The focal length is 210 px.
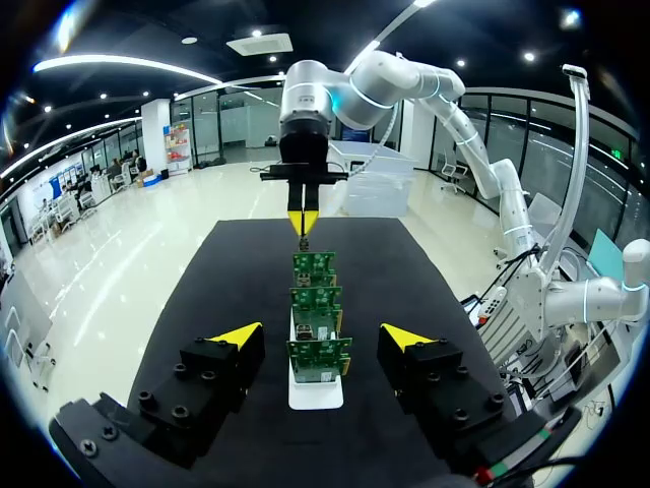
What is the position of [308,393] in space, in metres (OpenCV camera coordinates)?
(-0.028, 0.218, 0.264)

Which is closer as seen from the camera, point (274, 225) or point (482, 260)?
point (274, 225)

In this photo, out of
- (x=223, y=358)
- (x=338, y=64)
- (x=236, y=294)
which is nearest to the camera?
(x=223, y=358)

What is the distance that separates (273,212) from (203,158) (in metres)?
3.99

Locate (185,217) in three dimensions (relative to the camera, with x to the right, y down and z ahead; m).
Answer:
(-1.986, -0.426, 2.500)

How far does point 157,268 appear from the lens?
5.264ft

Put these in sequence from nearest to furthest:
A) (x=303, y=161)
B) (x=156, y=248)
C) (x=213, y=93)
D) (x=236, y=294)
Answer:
(x=303, y=161) < (x=236, y=294) < (x=156, y=248) < (x=213, y=93)

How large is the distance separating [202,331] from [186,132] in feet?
20.10

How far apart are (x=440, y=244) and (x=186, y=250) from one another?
2.75 m

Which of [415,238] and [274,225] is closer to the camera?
[274,225]

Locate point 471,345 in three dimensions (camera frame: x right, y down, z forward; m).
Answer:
(0.294, 0.199, 0.329)

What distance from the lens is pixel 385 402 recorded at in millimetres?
256

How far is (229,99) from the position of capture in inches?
163.79

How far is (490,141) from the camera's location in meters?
3.09

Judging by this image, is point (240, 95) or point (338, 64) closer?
point (338, 64)

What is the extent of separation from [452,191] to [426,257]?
4559 mm

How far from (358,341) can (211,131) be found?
6.12 meters

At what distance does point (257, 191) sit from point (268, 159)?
7.036 feet

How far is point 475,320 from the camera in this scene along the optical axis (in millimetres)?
624

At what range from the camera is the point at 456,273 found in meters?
1.75

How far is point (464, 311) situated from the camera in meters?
0.41

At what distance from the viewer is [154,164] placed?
13.386 feet

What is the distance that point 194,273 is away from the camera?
18.81 inches
